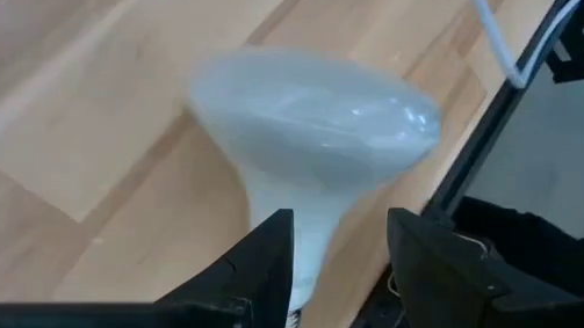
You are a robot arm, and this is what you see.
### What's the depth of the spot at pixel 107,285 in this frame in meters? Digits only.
0.163

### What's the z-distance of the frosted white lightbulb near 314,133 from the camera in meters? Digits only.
0.177

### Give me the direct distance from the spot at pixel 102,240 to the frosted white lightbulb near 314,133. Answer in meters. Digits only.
0.103

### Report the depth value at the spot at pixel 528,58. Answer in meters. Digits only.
0.258

